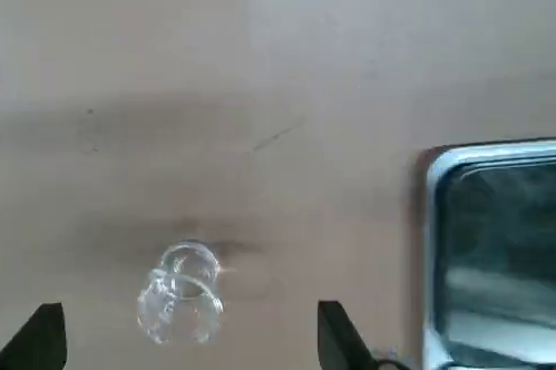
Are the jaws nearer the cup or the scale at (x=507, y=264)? The cup
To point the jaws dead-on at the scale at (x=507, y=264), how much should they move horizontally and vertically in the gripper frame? 7.5 inches right, 1.2 inches down
